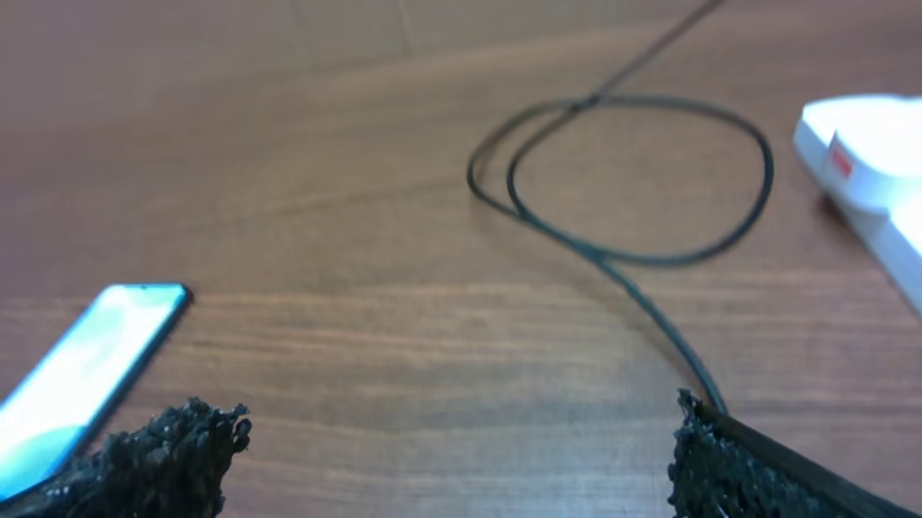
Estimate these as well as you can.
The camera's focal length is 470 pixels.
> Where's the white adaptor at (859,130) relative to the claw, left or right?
I'd say right.
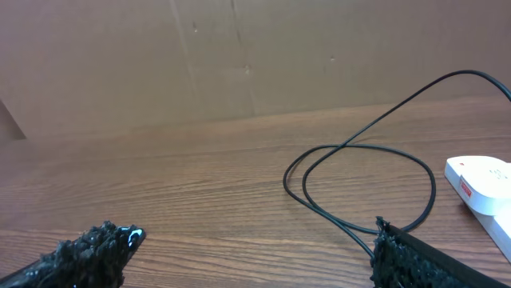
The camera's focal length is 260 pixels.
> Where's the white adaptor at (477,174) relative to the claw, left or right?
I'd say right.
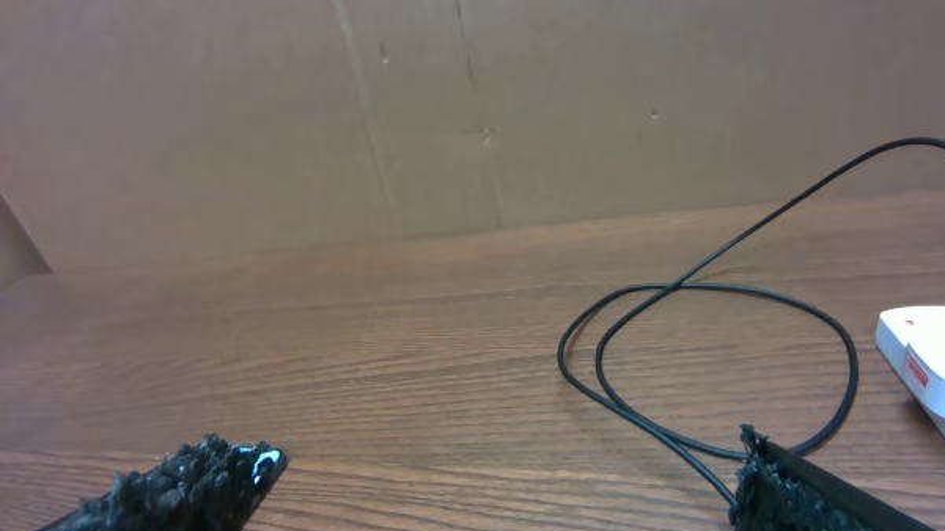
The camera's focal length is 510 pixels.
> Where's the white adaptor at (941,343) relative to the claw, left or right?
I'd say right.
